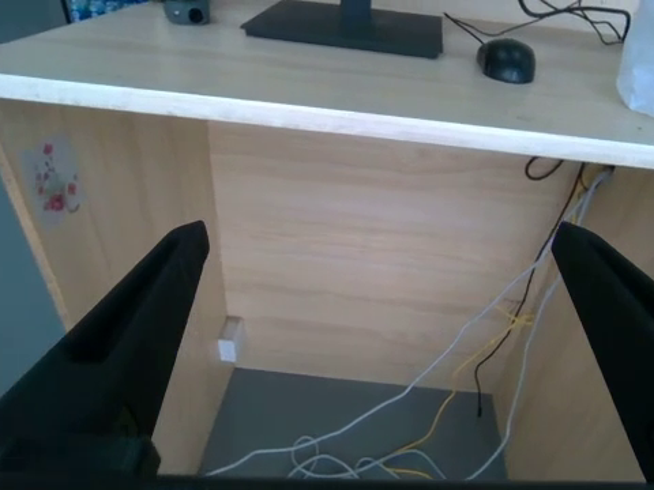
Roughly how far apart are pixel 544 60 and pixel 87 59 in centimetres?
47.6

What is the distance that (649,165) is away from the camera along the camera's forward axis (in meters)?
0.32

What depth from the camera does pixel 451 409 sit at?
1.11m

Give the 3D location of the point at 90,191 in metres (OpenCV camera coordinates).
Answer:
(-0.268, -0.060, 0.515)

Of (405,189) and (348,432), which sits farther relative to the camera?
(348,432)

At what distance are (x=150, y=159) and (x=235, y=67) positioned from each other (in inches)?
11.61

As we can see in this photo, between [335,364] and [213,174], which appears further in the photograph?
[335,364]

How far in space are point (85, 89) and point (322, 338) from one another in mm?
853

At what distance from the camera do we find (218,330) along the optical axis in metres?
1.04

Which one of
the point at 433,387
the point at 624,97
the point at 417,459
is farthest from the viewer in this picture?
the point at 433,387

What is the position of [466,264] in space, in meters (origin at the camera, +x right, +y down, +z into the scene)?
(0.297, 0.044, 0.941)

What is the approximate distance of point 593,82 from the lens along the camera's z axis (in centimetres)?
44.8

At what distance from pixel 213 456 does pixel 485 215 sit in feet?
2.66

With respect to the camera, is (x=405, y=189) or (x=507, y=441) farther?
(x=507, y=441)

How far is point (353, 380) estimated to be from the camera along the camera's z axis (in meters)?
1.16

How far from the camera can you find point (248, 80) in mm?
374

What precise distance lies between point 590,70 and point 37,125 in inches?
22.67

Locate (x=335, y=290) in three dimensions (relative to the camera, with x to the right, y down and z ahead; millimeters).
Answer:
(18, 106, 1018)

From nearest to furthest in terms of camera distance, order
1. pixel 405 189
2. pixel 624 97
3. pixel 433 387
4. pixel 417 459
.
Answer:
pixel 624 97 → pixel 405 189 → pixel 417 459 → pixel 433 387

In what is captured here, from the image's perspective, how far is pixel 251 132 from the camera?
0.83m

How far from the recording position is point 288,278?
101.2 centimetres

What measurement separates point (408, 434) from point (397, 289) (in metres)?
0.37

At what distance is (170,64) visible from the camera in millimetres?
396
